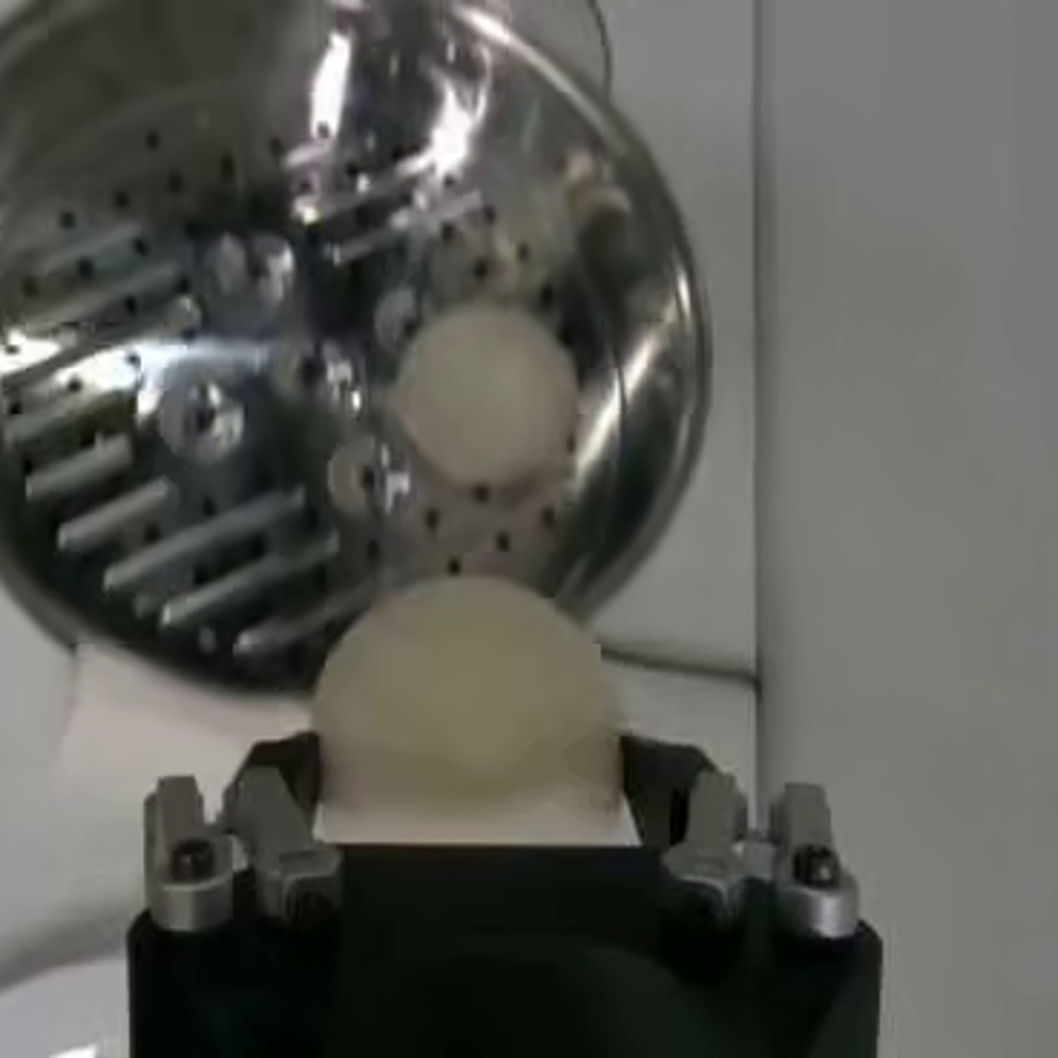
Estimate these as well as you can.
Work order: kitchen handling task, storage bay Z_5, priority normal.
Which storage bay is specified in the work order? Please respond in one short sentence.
The work order specifies storage bay Z_5.
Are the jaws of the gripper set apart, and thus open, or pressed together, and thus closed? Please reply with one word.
Open
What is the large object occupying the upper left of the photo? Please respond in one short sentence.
It is a shiny, round metal dish with small holes and slots.
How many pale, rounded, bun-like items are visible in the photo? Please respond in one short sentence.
There are two pale, rounded, bun-like items visible.
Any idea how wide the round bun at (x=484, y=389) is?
7.0 cm
